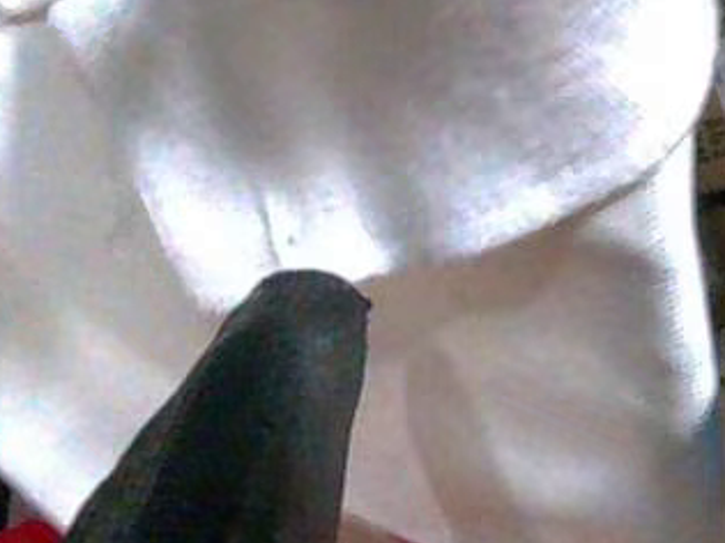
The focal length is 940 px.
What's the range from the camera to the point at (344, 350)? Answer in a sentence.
It's roughly 9.4 cm from the lens.
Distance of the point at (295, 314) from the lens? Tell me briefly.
9.0 cm, roughly.
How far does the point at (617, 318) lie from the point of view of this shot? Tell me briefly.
9.9 cm or so.
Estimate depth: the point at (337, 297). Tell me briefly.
Roughly 9.6 cm from the viewpoint.
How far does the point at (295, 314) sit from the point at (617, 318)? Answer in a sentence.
The distance is about 3.5 cm.
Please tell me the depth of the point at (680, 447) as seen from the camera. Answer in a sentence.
I'd say 10.4 cm.
